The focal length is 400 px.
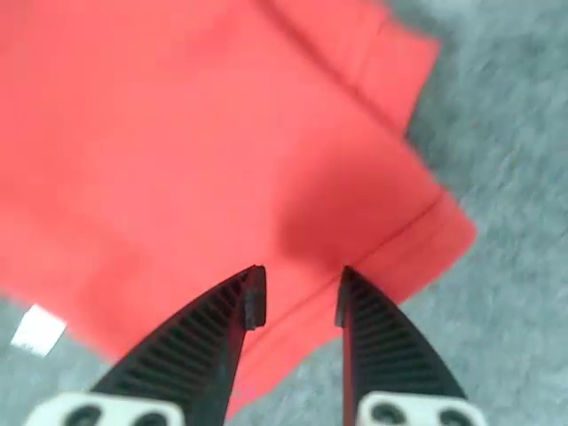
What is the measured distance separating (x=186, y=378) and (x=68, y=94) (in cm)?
11.8

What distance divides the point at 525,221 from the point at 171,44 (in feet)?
0.511

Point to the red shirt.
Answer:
(178,133)

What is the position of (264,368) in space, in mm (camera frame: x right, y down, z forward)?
(-14, 74, 191)

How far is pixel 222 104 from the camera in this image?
148mm

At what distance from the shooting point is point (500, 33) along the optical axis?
0.467ft

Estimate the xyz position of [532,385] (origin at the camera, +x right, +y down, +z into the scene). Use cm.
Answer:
(12.0, 8.7, 20.2)

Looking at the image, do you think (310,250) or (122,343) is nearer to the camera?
(310,250)

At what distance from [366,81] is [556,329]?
0.487 feet

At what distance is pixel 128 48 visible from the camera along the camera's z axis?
0.142 meters

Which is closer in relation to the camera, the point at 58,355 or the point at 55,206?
the point at 55,206

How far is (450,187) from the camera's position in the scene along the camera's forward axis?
0.163 meters

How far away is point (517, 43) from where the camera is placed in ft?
0.471

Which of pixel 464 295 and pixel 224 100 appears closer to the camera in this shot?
pixel 224 100

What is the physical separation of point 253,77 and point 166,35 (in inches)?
1.30

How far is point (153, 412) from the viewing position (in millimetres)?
71

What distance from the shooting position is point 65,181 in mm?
160

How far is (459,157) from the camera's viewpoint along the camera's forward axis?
0.158m
